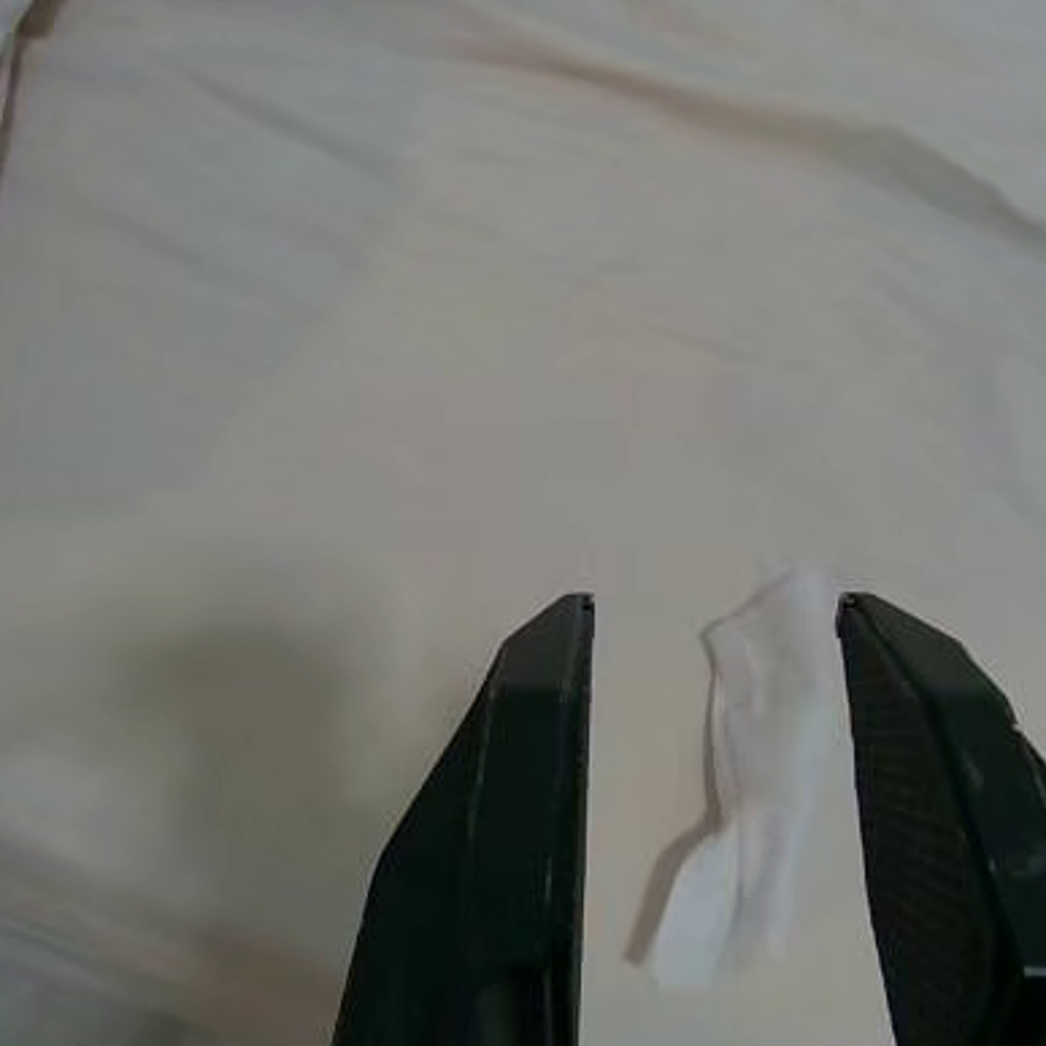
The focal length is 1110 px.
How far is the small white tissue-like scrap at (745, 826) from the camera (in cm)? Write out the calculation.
Real span ~ 12.3 cm
Edge pixels: (719, 977), (792, 570)
Span in pixels = sqrt((792 - 719)**2 + (977 - 570)**2) = 413 px
Depth = focal length * real span / span in pixels = 1110 * 12.3 / 413 = 33.1 cm
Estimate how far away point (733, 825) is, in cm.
32.2
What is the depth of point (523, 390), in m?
0.377
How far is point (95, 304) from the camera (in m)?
0.378
